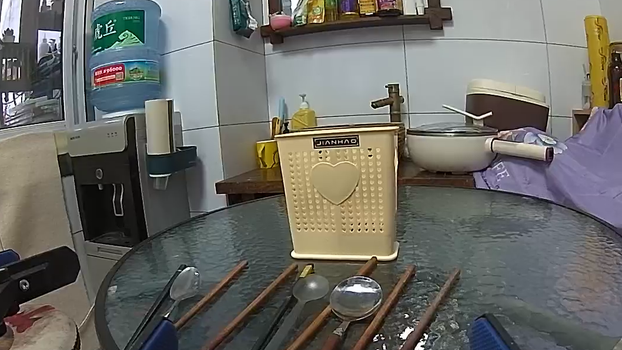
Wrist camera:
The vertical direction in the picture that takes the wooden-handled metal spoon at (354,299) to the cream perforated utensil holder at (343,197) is up.
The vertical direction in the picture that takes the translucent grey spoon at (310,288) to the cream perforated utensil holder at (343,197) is up.
